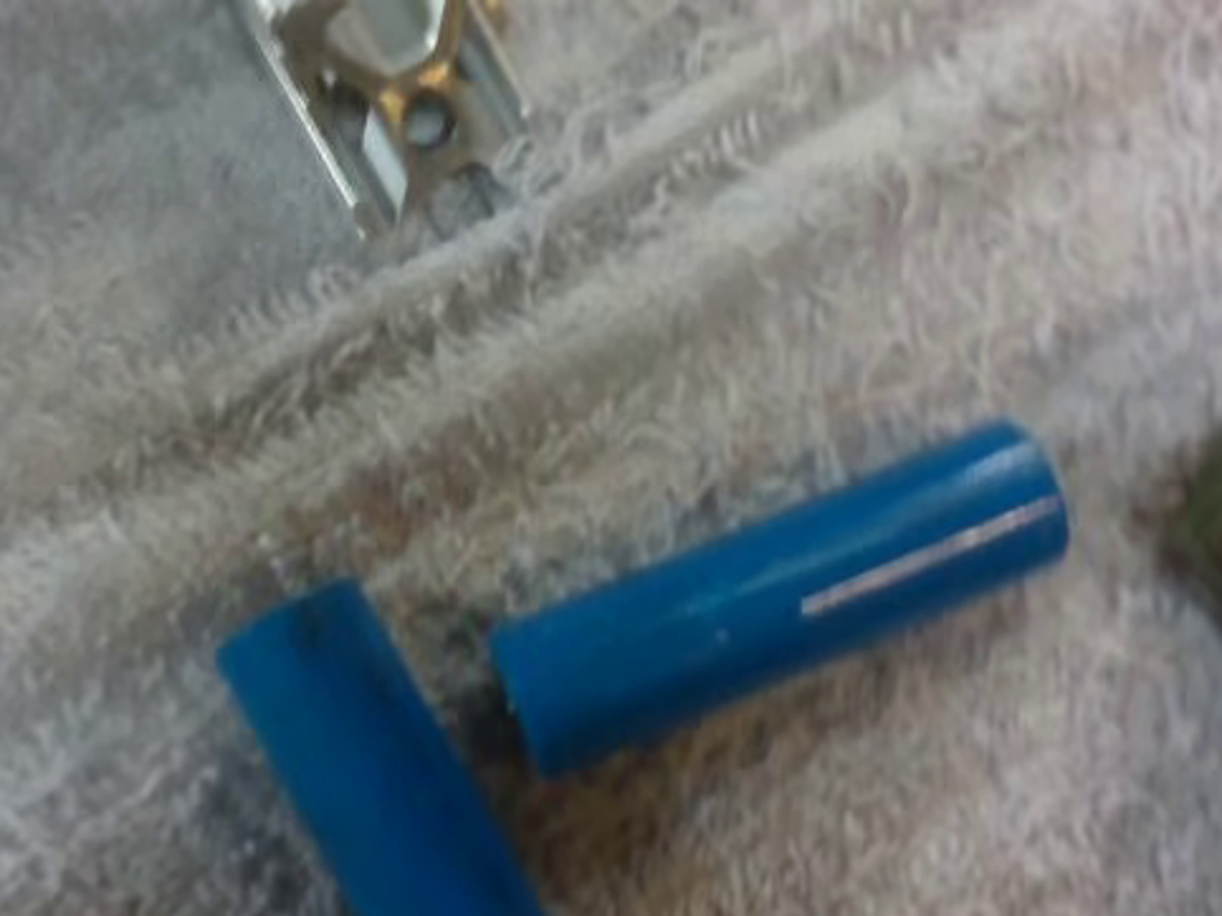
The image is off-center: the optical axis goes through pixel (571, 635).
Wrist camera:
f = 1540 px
Q: Measured from the camera, what are the coordinates of the blue cylinder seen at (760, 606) along x right, y down, z forward? Please use mm.
A: [21, -3, 169]
